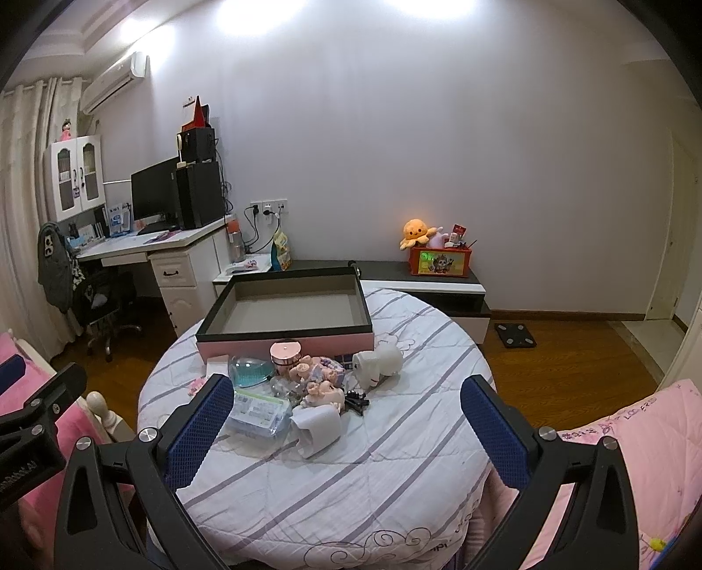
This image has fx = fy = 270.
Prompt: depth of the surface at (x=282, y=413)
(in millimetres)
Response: 287 mm

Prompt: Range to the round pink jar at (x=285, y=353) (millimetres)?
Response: 356 mm

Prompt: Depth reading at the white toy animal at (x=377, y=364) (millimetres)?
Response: 347 mm

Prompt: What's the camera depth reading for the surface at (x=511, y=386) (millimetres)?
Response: 1160 mm

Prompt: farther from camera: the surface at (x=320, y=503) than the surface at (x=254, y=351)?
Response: no

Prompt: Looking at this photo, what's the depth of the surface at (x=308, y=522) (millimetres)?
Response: 191 mm

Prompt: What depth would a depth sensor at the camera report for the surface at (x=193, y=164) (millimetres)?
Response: 1147 mm

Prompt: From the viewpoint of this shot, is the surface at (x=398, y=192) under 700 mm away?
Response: no

